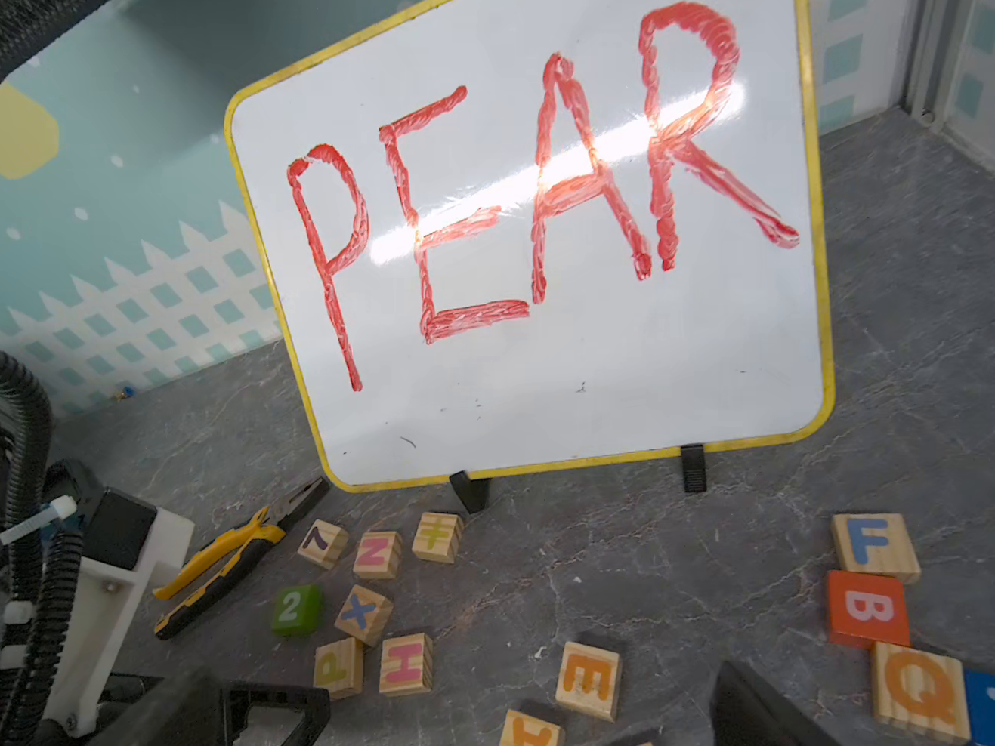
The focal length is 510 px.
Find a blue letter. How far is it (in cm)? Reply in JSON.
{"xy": [862, 539], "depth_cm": 26.3}
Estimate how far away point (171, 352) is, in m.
0.743
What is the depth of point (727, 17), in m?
0.269
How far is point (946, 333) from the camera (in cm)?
32.5
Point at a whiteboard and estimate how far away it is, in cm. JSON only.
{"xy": [489, 369], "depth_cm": 35.9}
